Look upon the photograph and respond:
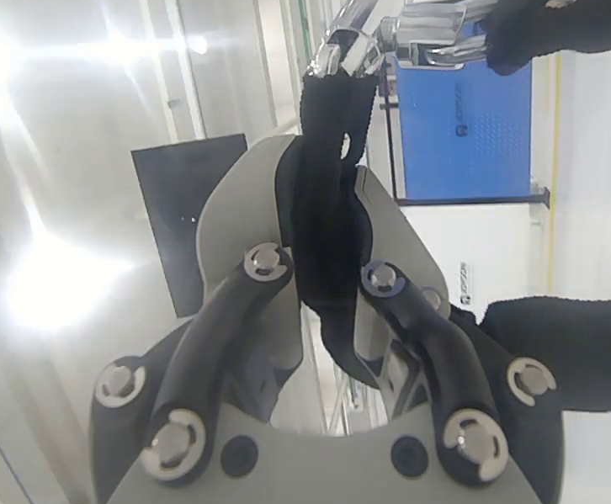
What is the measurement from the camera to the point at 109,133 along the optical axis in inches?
149.34

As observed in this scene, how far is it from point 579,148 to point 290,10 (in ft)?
10.69

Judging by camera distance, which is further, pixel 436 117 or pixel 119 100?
pixel 119 100

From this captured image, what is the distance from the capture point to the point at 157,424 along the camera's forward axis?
0.07 metres

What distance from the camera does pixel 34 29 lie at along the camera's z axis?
3011 millimetres

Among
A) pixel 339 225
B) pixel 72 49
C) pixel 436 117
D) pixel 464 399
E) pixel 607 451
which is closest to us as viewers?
pixel 464 399

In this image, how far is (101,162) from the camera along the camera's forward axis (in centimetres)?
381.2

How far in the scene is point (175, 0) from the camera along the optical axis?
3.44m

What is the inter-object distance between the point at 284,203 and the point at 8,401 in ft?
12.90

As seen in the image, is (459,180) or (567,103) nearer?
(567,103)

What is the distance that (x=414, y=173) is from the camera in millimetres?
3037

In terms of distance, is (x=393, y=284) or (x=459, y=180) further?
(x=459, y=180)

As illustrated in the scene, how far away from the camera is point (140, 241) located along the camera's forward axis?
4371 mm

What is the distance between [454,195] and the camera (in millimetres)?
3051

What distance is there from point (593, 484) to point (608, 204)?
167.8 cm

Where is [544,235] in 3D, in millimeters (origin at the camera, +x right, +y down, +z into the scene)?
(1879, -116, 3057)

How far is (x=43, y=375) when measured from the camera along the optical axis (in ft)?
11.32

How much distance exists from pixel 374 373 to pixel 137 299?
15.220 feet

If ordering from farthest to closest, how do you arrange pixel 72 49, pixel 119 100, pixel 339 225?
pixel 119 100
pixel 72 49
pixel 339 225

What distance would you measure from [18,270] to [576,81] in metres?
4.13

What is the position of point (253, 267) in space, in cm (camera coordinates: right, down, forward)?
(-1.1, 0.3, 8.9)

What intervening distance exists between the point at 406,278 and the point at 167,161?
3516 millimetres

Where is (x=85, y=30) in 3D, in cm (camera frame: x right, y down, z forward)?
(-195.4, -191.9, 331.2)
